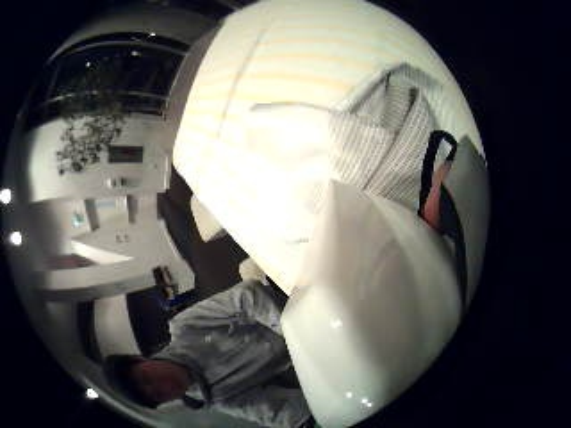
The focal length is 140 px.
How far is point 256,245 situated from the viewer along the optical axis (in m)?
0.317

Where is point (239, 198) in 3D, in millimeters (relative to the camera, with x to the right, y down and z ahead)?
(-32, -14, 336)

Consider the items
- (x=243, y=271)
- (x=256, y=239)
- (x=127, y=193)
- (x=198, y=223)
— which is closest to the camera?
(x=256, y=239)

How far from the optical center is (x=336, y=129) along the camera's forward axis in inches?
5.10

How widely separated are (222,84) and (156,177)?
9.081 ft

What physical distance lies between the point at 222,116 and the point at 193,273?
275.0cm

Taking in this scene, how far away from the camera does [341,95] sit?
0.161 meters

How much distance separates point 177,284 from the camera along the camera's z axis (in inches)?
81.22

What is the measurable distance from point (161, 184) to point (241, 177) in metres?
2.980

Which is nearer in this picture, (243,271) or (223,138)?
(223,138)

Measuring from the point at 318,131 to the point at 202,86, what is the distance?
584 mm

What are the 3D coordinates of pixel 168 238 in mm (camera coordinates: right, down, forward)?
(-1979, 787, 2875)

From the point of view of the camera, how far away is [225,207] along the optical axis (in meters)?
0.380

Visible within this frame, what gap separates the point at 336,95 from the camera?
6.56 inches

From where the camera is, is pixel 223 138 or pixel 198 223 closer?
pixel 223 138

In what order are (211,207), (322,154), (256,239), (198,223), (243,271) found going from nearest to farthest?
(322,154), (256,239), (211,207), (243,271), (198,223)

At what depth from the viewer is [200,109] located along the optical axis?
44.9 cm

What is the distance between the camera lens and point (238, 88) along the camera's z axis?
12.24 inches

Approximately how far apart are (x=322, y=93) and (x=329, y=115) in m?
0.108

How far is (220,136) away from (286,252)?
351mm

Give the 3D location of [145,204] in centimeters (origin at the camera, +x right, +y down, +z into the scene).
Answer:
(-239.4, -0.8, 258.4)

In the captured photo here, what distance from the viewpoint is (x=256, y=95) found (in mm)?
274

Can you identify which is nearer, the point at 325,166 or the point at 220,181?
the point at 325,166
